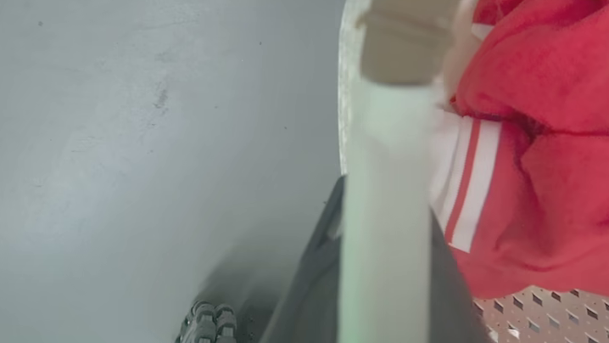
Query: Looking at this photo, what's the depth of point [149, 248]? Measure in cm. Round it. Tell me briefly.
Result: Close to 47 cm.
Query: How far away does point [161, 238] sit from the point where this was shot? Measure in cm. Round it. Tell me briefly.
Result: Estimated at 47 cm.
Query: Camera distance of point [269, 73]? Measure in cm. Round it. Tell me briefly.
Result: Point [269, 73] sits about 41 cm away.
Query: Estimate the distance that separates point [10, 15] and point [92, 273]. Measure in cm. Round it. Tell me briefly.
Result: 25 cm or so.
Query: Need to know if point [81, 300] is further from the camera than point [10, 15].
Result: Yes.
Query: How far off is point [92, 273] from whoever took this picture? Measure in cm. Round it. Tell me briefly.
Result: Its depth is about 48 cm.
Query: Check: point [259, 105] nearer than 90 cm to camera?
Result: Yes.
